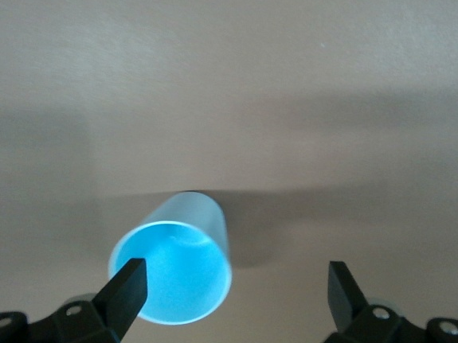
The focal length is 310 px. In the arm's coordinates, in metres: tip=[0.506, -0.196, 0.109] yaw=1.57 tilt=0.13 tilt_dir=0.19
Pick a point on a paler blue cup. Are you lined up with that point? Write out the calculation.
Paler blue cup: at (181, 240)
Going straight down, the gripper lands at: (242, 203)
Gap right in the image ≈ -0.057 m
Gap up in the image ≈ -0.033 m
Image right, in the arm's axes = (cos(yaw), sin(yaw)) = (cos(1.57), sin(1.57)) = (0.001, 1.000)
Image up, in the arm's axes = (-sin(yaw), cos(yaw)) = (-1.000, 0.001)
Move = gap right × image right + gap up × image up = -0.057 × (0.001, 1.000) + (-0.033) × (-1.000, 0.001) = (0.033, -0.057) m
Target = tip + move = (0.506, -0.196) + (0.033, -0.057) = (0.539, -0.253) m
Distance to move = √(0.033² + (-0.057)²) = 0.066 m
Lined up (within 0.02 m)? 0.066 ≥ 0.02, so no
